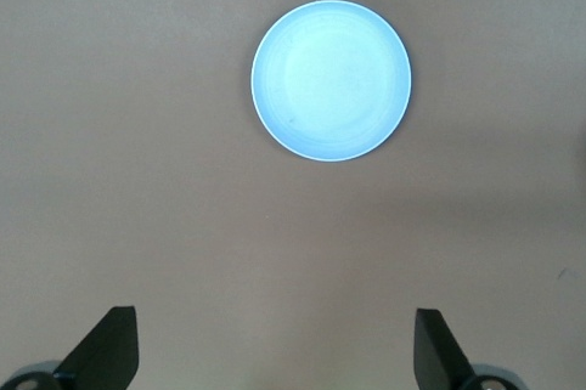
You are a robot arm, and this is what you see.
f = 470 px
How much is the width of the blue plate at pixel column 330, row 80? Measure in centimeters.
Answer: Approximately 19.9 centimeters.
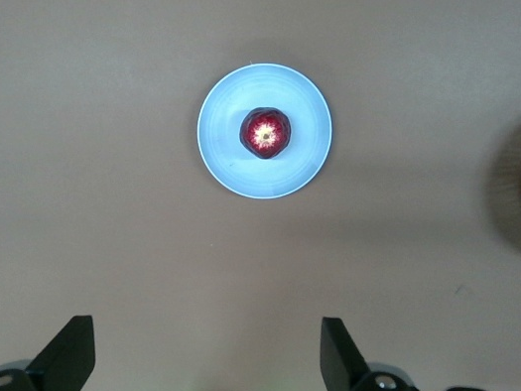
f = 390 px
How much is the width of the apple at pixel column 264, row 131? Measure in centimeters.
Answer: Approximately 6.9 centimeters.
